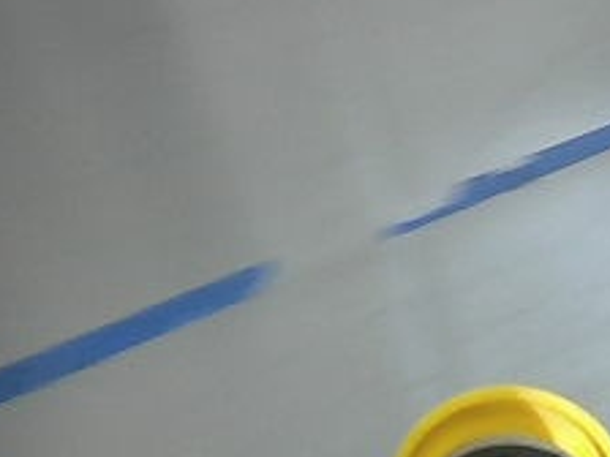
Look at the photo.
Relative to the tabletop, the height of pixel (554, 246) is 0.0 in.
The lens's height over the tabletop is 14.6 in.
